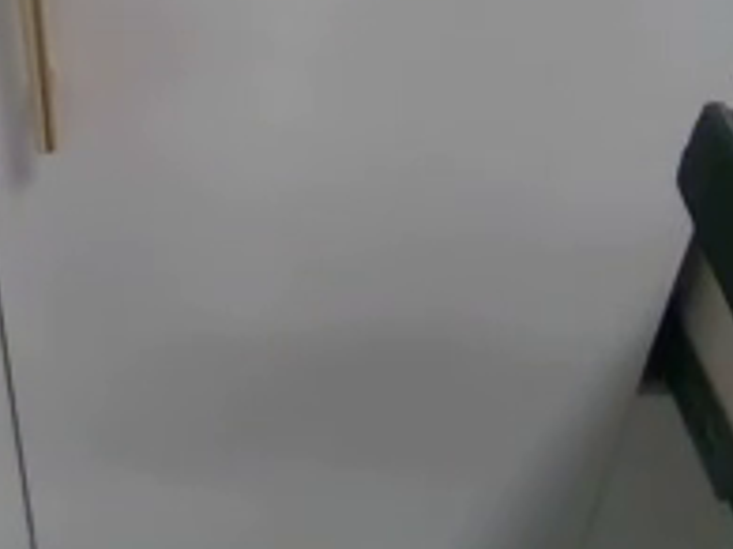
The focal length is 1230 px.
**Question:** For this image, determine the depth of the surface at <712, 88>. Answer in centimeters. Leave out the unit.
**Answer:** 67.1

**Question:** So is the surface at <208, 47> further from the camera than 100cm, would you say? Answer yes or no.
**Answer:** no

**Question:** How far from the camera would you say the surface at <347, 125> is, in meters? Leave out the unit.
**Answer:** 0.649

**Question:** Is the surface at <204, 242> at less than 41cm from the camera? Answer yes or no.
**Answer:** no

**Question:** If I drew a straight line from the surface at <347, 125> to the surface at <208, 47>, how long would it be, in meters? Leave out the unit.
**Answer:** 0.092

